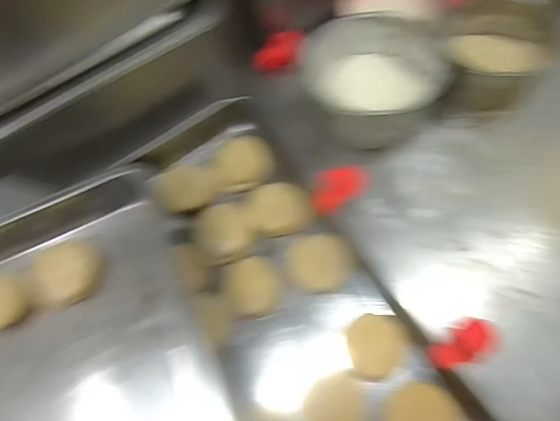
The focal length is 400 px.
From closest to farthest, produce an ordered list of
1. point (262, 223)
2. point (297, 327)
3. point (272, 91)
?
point (297, 327)
point (262, 223)
point (272, 91)

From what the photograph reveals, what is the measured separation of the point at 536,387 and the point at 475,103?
324 mm

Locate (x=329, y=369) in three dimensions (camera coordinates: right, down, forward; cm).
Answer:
(5.0, 15.9, 40.7)

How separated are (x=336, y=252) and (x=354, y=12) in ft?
1.048

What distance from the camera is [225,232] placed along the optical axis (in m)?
0.471

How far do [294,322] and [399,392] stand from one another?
0.397 feet

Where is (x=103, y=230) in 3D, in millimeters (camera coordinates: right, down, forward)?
(-198, 23, 456)

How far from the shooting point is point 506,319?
1.357 ft

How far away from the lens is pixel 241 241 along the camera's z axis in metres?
0.469

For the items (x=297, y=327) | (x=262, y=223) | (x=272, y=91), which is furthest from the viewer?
(x=272, y=91)

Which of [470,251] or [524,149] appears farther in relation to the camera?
[524,149]

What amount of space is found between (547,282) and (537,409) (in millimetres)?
124

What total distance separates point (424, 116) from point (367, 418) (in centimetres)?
35.5

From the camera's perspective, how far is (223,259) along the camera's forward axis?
46.7 centimetres

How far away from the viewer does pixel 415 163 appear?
501mm

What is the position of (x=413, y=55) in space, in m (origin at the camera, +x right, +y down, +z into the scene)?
(0.173, -0.200, 0.525)

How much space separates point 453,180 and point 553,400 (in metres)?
0.244

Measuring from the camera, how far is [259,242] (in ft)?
1.545

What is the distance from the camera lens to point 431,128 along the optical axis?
20.06 inches

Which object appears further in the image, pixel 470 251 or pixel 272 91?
pixel 272 91

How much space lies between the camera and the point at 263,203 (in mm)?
479

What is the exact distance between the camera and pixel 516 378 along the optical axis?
1.284 ft

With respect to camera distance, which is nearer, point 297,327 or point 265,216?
point 297,327
